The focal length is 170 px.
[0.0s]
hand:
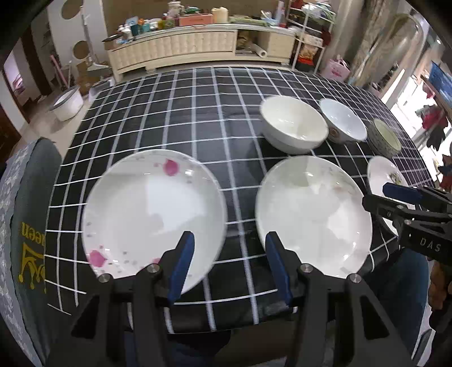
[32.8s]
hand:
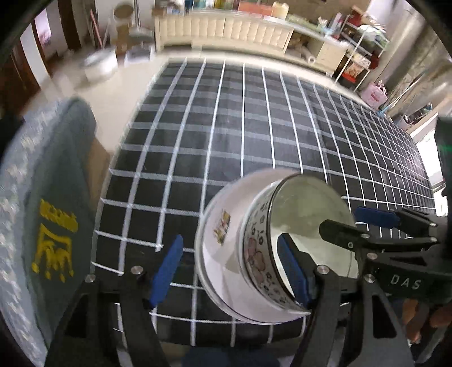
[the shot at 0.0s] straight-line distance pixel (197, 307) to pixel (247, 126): 28.8 cm.
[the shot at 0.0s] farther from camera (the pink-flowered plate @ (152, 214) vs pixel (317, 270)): The pink-flowered plate @ (152, 214).
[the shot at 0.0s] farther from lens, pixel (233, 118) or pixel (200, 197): Pixel (233, 118).
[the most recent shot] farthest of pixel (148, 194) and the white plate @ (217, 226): Pixel (148, 194).
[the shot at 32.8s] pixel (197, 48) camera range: 110.1 cm.
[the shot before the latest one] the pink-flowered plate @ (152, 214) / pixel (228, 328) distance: 16.8 cm.
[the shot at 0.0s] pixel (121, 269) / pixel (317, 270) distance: 19.8 cm.
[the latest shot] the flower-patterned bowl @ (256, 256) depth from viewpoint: 9.8 cm.
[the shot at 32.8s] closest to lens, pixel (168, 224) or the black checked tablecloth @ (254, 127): Pixel (168, 224).
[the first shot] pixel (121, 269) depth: 15.8 cm.
